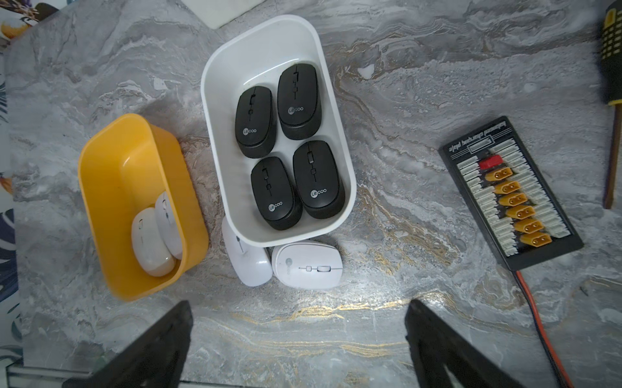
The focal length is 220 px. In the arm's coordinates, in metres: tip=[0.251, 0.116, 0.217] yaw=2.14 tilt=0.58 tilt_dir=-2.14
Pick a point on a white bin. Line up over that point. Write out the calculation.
White bin: at (215, 84)
Spot straight below the gripper: (343, 239)
Offset right in the picture: about -0.165 m
Offset up in the picture: about 0.196 m
Picture right, in the arm's axes = (cos(yaw), sin(yaw)) = (cos(2.14), sin(2.14)) = (-0.539, 0.842)
Picture up, in the arm's axes = (-sin(yaw), cos(yaw)) = (-0.842, -0.539)
Move = offset right * picture right + offset up * picture up = -0.165 * (-0.539, 0.842) + 0.196 * (-0.842, -0.539) = (-0.076, -0.245) m
New position = tip + move = (0.251, 0.116) + (-0.076, -0.245) = (0.175, -0.129) m
Distance to move = sqrt((-0.076)^2 + (-0.245)^2) = 0.257 m
Lined up before the move (within 0.02 m)? 0.257 >= 0.02, so no
